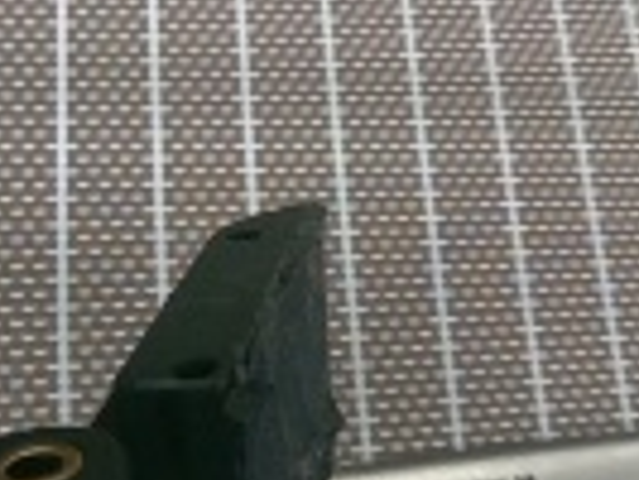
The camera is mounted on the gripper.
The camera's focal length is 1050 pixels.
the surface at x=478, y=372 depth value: 152 mm
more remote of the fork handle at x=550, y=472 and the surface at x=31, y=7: the surface at x=31, y=7
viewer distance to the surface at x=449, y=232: 160 mm
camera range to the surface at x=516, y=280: 158 mm
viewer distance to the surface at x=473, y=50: 173 mm
